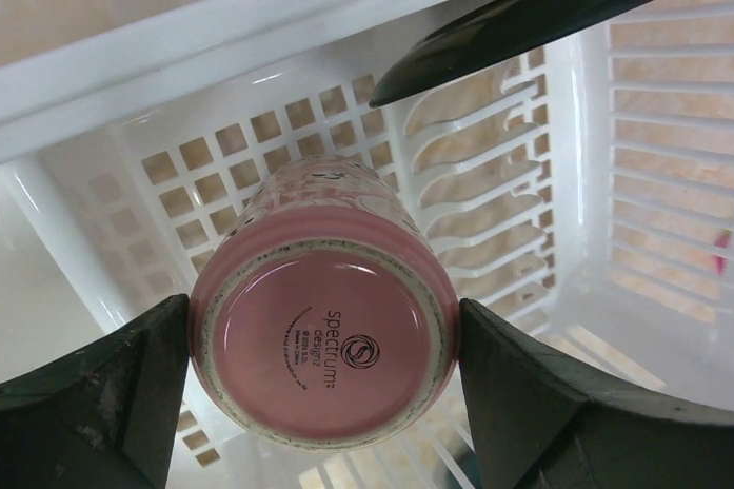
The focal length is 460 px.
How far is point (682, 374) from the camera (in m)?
0.30
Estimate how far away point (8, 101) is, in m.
0.09
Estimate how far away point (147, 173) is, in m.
0.23
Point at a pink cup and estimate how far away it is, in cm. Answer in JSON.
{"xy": [321, 327], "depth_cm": 13.5}
